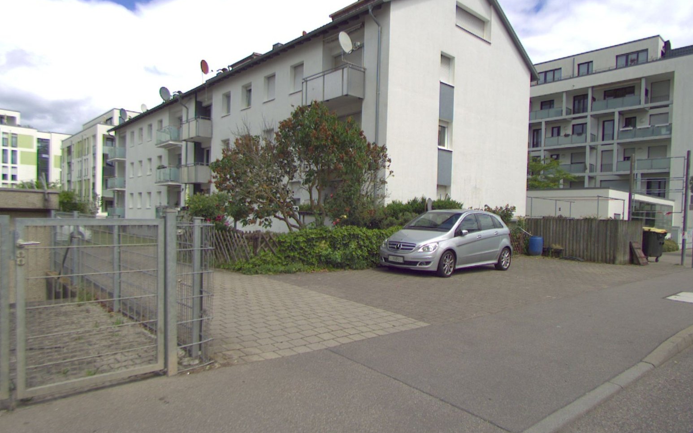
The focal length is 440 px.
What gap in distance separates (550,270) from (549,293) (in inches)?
151

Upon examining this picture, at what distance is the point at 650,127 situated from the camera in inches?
1605

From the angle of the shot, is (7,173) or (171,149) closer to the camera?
(171,149)

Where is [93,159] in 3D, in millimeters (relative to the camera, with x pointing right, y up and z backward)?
(-35094, 7647, -60770)

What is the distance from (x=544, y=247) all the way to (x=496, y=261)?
20.4ft

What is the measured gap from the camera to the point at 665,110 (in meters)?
41.5

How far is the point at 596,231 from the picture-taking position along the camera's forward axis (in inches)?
639

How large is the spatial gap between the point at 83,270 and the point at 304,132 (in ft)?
26.0

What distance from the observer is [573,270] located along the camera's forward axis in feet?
39.9

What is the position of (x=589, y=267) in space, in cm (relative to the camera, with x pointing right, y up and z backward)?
(713, -145, -1331)

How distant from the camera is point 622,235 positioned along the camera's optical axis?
15.7 m

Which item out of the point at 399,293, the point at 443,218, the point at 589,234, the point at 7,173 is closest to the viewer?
the point at 399,293

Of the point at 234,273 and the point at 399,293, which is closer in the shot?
the point at 399,293

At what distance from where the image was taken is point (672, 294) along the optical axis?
895 cm

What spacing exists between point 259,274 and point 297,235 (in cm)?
138

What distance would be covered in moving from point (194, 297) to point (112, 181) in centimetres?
3969

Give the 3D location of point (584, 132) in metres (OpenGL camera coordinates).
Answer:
(23.30, 7.90, -44.64)

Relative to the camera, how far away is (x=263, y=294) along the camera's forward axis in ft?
23.3

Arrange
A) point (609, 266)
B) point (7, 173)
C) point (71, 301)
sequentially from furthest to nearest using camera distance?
point (7, 173)
point (609, 266)
point (71, 301)

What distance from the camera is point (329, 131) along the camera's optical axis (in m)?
10.2

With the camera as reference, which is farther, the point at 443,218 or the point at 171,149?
the point at 171,149

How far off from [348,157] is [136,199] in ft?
110

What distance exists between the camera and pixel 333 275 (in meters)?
9.45
